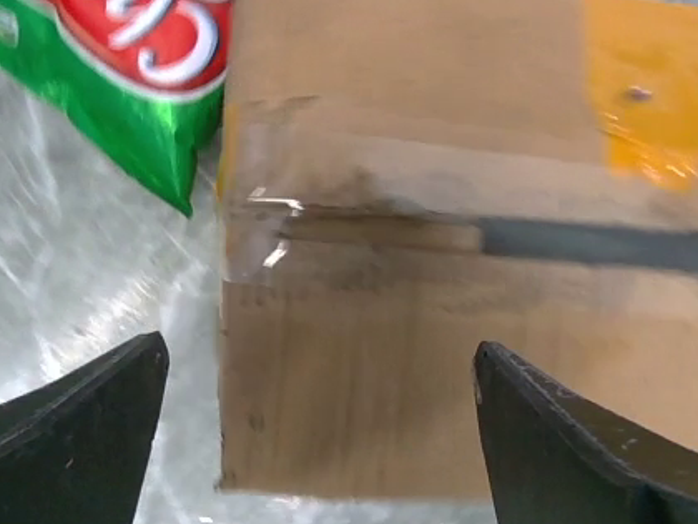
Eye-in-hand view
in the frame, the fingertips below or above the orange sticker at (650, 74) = Below
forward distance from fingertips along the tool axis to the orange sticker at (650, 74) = 4.1 in
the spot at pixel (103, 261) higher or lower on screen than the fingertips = Higher
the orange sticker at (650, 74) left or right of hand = Right
